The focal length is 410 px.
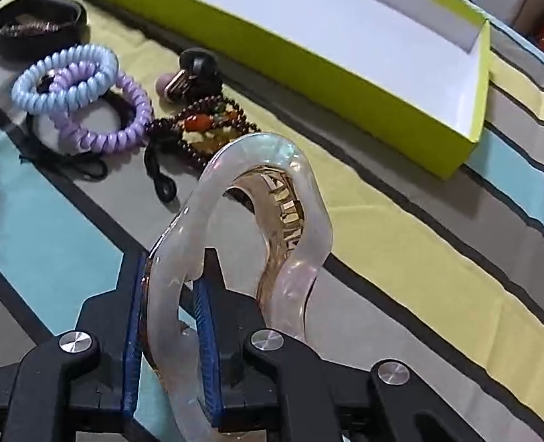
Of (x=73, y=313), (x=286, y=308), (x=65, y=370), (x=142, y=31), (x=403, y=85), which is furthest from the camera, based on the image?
(x=403, y=85)

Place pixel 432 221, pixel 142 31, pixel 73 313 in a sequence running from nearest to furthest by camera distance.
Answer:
pixel 73 313 → pixel 432 221 → pixel 142 31

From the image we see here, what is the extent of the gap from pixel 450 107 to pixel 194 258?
0.700 ft

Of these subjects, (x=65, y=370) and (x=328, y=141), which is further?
(x=328, y=141)

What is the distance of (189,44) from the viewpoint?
22.4 cm

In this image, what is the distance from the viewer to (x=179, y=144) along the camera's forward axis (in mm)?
180

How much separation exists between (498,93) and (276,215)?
24.2 centimetres

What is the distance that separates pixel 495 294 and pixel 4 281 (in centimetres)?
22.9

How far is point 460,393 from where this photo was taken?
16.3 centimetres

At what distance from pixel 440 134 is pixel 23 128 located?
0.209 m

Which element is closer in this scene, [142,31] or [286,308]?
[286,308]

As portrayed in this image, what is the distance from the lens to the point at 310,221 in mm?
126

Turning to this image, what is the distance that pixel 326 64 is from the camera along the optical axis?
0.635 ft

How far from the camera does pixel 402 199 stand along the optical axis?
0.203 metres

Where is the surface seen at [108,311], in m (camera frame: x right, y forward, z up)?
(-0.036, 0.086, -0.021)

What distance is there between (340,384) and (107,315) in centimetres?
5.2

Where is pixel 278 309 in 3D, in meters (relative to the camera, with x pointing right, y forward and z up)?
(0.003, 0.122, -0.026)

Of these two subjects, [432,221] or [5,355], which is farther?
[432,221]

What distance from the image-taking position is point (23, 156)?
0.166 m

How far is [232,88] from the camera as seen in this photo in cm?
21.3

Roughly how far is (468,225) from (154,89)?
18.5 centimetres

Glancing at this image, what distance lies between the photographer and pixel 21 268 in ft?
0.478

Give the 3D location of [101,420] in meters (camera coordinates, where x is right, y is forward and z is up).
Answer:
(-0.028, 0.065, -0.038)
